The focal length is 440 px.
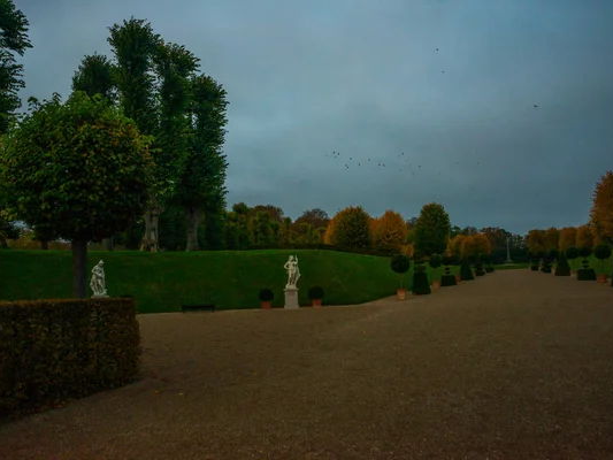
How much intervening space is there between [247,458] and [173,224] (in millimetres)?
48736

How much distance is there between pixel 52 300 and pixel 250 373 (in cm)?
371

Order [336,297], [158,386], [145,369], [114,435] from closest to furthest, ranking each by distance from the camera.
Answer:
[114,435], [158,386], [145,369], [336,297]

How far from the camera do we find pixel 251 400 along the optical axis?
21.8 ft

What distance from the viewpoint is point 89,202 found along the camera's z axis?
31.9 ft

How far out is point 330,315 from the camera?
19092 millimetres

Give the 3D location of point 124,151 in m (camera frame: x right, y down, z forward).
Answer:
(-4.21, -1.83, 10.24)

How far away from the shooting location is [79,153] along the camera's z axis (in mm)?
9639

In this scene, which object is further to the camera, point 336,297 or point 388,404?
point 336,297

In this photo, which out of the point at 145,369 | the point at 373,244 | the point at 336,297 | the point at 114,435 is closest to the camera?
the point at 114,435

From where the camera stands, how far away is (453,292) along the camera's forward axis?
29441mm

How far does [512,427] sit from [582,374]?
3294 mm

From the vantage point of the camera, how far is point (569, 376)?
292 inches

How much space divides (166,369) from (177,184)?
90.1ft

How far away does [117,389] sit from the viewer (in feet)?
25.7

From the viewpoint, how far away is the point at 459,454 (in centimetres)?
446

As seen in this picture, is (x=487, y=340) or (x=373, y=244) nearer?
(x=487, y=340)

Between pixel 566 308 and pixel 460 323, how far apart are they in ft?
17.9

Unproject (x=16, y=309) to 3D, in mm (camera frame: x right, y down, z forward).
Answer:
(-4212, 1162, 6423)

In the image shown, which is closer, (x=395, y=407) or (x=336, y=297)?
(x=395, y=407)

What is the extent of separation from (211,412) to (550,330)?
982 centimetres

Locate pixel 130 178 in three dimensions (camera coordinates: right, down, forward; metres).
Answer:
(-4.05, -1.18, 10.18)

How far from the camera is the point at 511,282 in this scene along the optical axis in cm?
3748
